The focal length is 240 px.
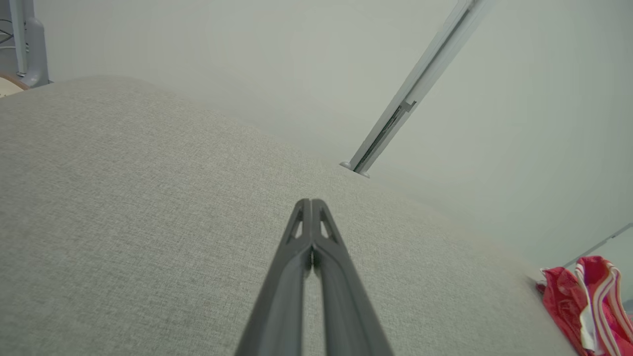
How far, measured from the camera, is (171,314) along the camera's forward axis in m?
0.16

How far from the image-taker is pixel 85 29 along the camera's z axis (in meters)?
0.62

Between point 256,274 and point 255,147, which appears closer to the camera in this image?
point 256,274

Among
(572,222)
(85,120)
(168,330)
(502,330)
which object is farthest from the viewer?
(572,222)

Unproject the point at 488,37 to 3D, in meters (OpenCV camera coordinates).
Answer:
(0.441, -0.389, 0.597)

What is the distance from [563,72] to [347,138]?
617 mm

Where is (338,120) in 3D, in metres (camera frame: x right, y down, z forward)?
(0.066, -0.213, 0.751)

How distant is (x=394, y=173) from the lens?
0.84m

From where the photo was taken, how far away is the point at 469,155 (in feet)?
2.55

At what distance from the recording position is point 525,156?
76.6 cm

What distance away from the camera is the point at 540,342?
32.3 cm

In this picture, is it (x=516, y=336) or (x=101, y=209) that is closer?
(x=101, y=209)

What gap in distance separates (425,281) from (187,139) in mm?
349

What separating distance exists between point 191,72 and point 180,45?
0.07 metres

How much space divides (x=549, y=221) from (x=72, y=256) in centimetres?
130.4

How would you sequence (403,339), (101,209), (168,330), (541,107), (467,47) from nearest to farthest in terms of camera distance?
(168,330) < (101,209) < (403,339) < (467,47) < (541,107)

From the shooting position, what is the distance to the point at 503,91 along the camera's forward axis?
2.182 ft

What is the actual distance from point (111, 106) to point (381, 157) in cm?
70.4

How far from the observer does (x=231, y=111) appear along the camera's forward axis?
741mm

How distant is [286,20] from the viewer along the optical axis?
1.985ft

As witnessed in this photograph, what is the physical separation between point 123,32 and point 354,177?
0.74m

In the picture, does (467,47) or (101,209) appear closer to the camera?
(101,209)

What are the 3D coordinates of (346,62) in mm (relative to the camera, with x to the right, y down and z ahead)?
(81, -346, 658)
